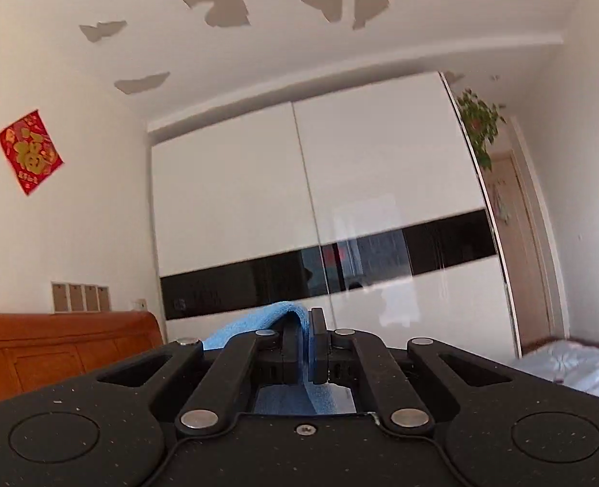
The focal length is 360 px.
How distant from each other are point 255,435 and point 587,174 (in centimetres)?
310.4

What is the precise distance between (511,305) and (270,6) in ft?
6.994

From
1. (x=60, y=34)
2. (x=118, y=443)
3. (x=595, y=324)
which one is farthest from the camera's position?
(x=595, y=324)

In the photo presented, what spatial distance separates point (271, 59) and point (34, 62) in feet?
4.670

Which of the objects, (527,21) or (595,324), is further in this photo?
(595,324)

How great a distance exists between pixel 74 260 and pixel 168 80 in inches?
49.32

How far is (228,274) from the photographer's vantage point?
2153mm

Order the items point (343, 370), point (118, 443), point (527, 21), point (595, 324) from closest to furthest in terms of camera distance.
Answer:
point (118, 443) → point (343, 370) → point (527, 21) → point (595, 324)

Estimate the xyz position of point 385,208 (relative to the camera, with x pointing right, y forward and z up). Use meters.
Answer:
(0.492, 2.015, 0.197)

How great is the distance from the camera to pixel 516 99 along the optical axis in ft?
8.985

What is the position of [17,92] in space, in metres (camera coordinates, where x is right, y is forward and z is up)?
(-1.353, 1.197, 0.695)

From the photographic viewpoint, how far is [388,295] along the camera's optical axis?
6.385 ft

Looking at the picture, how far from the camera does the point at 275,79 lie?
87.91 inches

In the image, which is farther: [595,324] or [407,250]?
[595,324]

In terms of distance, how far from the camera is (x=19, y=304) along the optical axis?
1.127 meters

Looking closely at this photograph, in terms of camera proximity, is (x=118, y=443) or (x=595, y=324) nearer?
(x=118, y=443)

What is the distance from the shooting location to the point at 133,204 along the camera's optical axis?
2148mm

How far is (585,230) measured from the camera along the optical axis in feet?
7.529

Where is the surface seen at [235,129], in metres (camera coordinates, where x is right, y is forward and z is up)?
(-0.430, 2.278, 0.754)

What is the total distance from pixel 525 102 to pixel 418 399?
3728mm

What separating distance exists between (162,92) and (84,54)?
2.113 feet

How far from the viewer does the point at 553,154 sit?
8.394ft

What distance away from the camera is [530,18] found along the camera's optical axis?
1.705 m
